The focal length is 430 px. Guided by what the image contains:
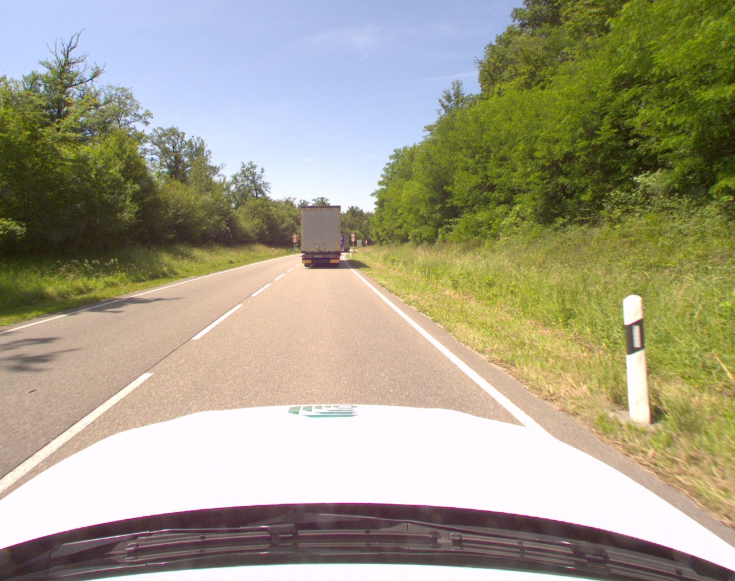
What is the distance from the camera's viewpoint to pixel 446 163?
28843mm

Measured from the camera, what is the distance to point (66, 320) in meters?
8.48

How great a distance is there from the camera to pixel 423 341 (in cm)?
688

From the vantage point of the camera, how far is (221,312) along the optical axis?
962cm

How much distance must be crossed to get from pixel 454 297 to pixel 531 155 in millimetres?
8926

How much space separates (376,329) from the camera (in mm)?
7714

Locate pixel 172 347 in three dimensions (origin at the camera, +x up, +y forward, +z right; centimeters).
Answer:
(-86, 634, -300)

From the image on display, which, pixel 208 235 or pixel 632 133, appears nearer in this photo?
pixel 632 133

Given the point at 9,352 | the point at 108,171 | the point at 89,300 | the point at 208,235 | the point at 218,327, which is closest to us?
the point at 9,352

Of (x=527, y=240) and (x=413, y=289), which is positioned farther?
(x=527, y=240)

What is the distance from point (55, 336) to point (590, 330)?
8.79 m

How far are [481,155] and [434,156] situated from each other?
5103 millimetres

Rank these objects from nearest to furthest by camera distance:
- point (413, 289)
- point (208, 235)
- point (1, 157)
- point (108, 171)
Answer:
point (413, 289)
point (1, 157)
point (108, 171)
point (208, 235)

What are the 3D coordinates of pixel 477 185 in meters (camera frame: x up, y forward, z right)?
(6.42, 26.83, 6.61)

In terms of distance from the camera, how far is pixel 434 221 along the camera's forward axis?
101ft

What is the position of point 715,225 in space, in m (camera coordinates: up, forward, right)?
(1.55, 10.80, 7.88)

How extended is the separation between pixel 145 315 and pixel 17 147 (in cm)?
1446

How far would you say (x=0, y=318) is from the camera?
8.70 metres

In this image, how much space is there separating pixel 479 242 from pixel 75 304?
19.2 meters

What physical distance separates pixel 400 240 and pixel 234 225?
24.7 metres

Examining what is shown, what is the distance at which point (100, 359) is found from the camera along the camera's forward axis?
5.63 m

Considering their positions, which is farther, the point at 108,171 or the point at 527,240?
the point at 108,171

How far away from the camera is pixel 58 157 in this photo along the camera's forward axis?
18.0 m
